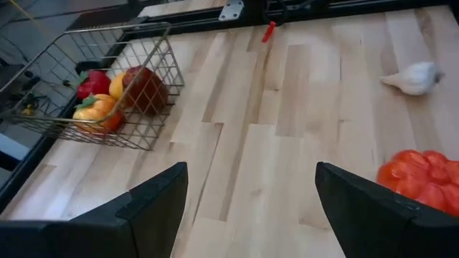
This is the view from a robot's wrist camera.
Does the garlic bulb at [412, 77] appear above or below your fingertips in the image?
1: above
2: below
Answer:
1: above
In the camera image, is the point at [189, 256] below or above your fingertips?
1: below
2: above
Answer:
1: below
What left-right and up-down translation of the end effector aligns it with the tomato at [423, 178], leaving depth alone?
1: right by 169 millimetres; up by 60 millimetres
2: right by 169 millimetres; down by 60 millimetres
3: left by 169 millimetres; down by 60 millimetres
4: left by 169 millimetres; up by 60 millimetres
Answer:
2: right by 169 millimetres; down by 60 millimetres
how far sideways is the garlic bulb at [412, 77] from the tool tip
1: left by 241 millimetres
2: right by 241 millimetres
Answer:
2: right by 241 millimetres
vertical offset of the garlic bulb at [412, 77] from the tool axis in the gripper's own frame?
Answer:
up by 16 millimetres
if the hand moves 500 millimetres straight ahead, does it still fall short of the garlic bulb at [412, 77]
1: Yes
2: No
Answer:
2: No
